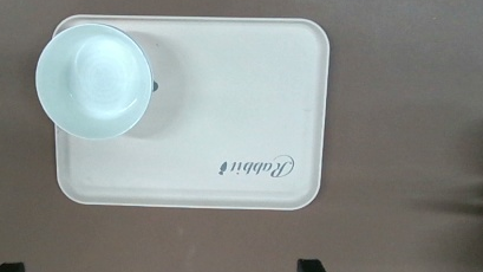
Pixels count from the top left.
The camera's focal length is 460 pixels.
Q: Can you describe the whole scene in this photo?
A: A pale, rounded bowl sits at one corner of an off-white rectangular tray with rounded corners, seen from above. The tray has grey script lettering that appears upside down, and it rests on a plain brown surface. Small dark tips, probably parts of the gripper, poke in at the bottom edge.
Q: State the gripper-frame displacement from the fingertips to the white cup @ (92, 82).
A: Move the gripper 100 millimeters left, 47 millimeters up and 346 millimeters forward.
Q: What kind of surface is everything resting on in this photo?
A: Everything rests on a plain, brownish flat surface.
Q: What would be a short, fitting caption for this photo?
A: Pale bowl on a Rabbit tray
